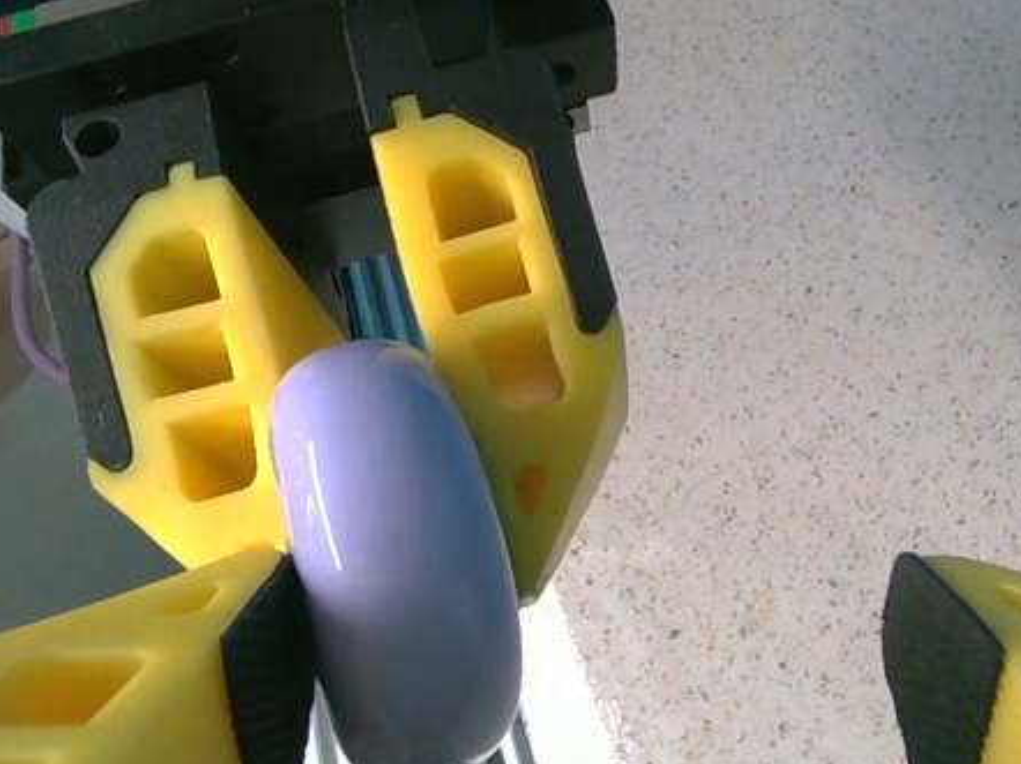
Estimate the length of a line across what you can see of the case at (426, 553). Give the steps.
Actual size ≈ 2.0 cm
Opposite edges: (303, 583), (505, 535)
Apparent size = √((505 − 303)² + (583 − 535)²) = 208 px
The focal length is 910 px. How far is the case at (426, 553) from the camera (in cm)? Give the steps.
Depth = focal length × actual size ÷ apparent size = 910 × 2.0 ÷ 208 = 8.8 cm
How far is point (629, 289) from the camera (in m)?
0.499
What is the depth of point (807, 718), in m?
0.360
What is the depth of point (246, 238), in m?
0.117
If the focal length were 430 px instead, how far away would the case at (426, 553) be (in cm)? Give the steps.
Depth = focal length × actual size ÷ apparent size = 430 × 2.0 ÷ 208 = 4.1 cm
